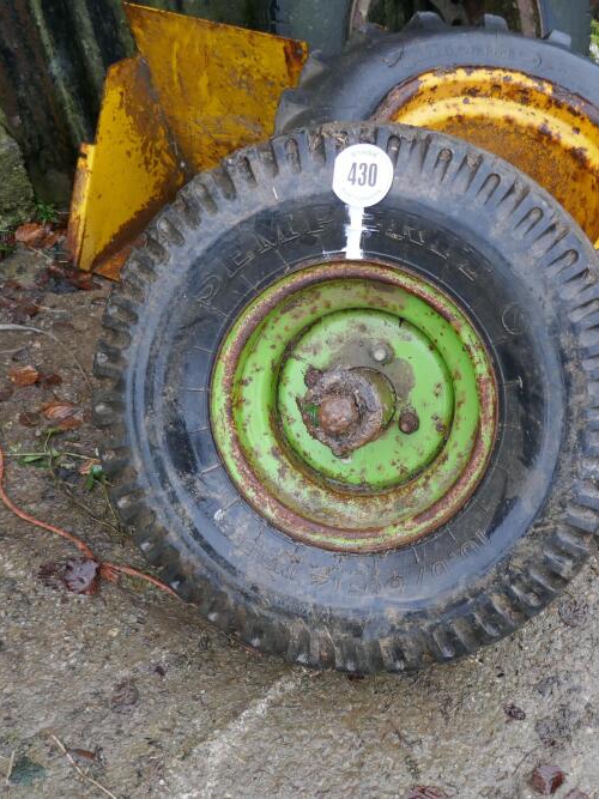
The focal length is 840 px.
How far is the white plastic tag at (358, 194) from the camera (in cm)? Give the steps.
Edges: (360, 143), (360, 259)
Real size ≈ 29.3 cm
Apparent size = 259 - 143 = 116 px
Distance from the camera = focal length * real size / apparent size = 840 * 29.3 / 116 = 212.2 cm
